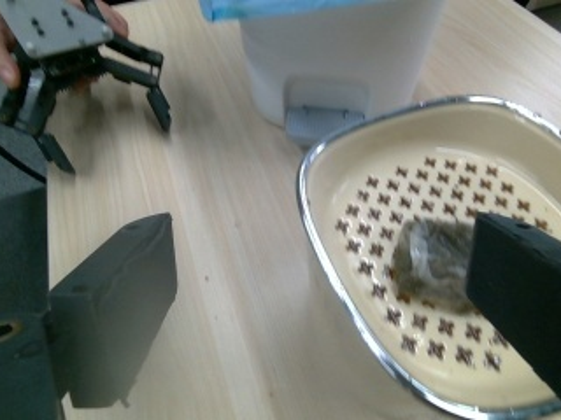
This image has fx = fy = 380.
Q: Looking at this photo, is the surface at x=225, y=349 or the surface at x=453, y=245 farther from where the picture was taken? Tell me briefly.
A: The surface at x=225, y=349 is further.
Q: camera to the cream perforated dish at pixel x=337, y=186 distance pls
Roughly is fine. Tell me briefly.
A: Close to 199mm.
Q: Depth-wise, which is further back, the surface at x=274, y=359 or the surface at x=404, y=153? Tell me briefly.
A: My answer is the surface at x=274, y=359.
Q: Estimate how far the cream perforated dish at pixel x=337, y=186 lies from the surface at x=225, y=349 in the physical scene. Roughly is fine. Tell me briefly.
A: Roughly 141mm in a straight line.
